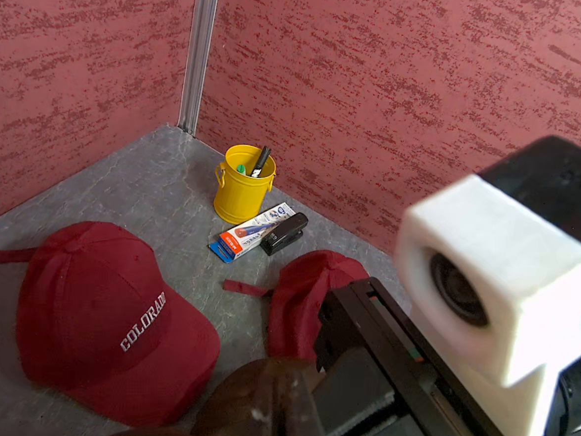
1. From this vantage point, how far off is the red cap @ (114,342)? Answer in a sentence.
Measured from the camera, the red cap @ (114,342) is 371 millimetres away.
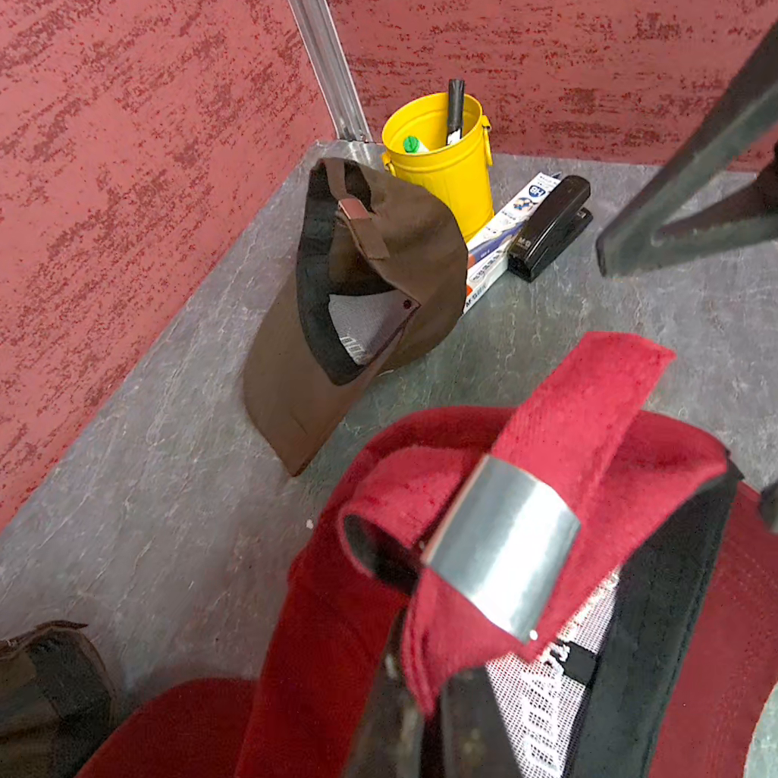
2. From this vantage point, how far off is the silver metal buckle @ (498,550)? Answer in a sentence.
Measured from the camera, the silver metal buckle @ (498,550) is 76 millimetres away.
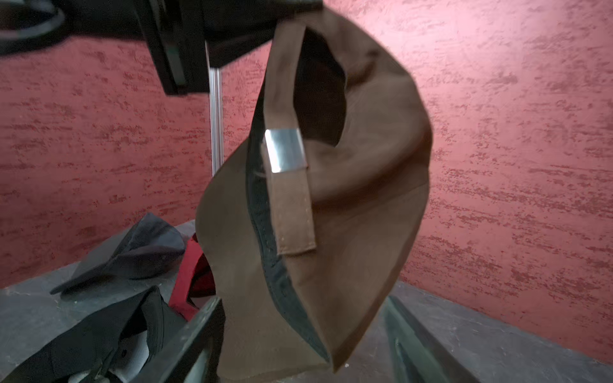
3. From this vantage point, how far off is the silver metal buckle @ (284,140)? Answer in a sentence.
Measured from the camera, the silver metal buckle @ (284,140) is 116 millimetres away.
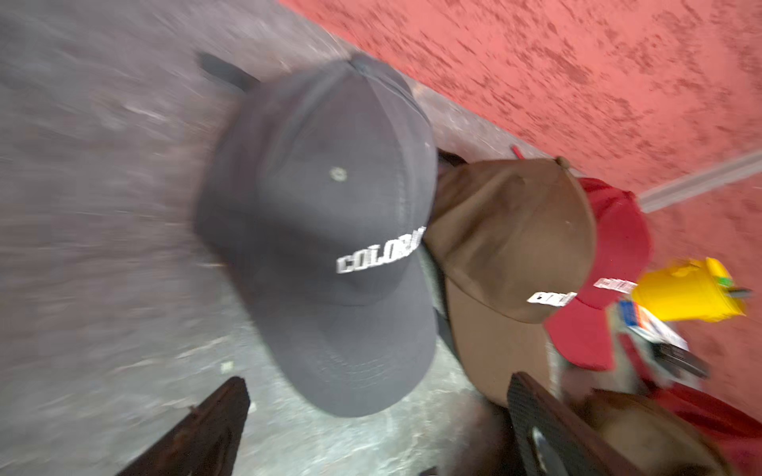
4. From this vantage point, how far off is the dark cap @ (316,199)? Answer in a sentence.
Measured from the camera, the dark cap @ (316,199) is 143 millimetres away.
